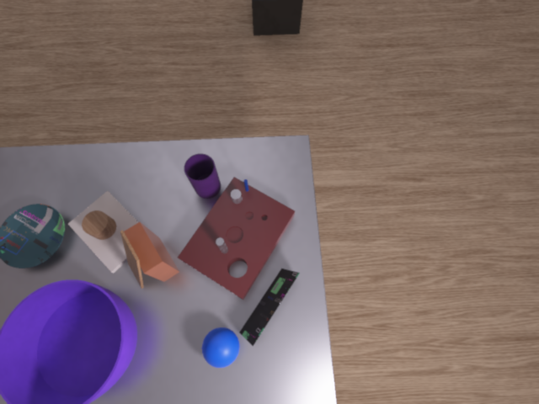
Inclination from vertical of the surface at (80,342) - 90°
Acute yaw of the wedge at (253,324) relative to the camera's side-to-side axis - 56°
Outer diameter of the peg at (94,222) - 5.0cm
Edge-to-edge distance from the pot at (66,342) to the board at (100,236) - 3.5cm
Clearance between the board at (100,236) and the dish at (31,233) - 0.7cm
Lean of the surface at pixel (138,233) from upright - 90°
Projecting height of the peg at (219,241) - 7.0cm
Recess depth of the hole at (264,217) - 0.8cm
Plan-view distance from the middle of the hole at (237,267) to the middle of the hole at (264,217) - 11.3cm
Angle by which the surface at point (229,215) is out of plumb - 90°
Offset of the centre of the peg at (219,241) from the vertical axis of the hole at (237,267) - 4.3cm
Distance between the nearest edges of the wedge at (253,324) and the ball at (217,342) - 1.0cm
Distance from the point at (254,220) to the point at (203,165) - 16.0cm
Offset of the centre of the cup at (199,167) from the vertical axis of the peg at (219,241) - 15.8cm
